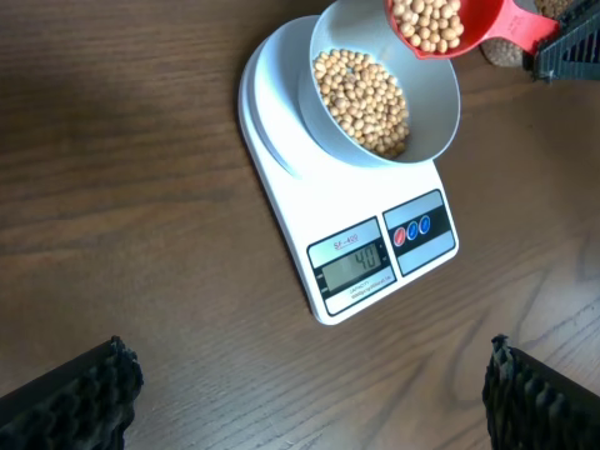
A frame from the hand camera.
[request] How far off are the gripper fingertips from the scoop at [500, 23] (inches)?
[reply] Approx. 8.6 inches.
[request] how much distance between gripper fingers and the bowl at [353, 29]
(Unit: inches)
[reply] Approx. 10.6 inches.
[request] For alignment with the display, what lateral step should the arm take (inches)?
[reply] Right by 1.3 inches.
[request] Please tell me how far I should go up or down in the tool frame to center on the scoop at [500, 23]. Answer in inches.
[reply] Up by 2.9 inches.
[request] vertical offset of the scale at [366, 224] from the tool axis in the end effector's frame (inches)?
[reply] Down by 2.6 inches.
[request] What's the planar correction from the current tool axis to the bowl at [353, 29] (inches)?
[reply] Right by 1.1 inches / up by 2.8 inches.
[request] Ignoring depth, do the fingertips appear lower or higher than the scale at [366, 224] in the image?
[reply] Lower.
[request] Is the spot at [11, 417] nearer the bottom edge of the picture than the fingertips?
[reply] Yes.
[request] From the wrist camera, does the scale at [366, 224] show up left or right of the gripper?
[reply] Right.
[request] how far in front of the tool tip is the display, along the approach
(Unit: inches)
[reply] Approx. 7.7 inches.
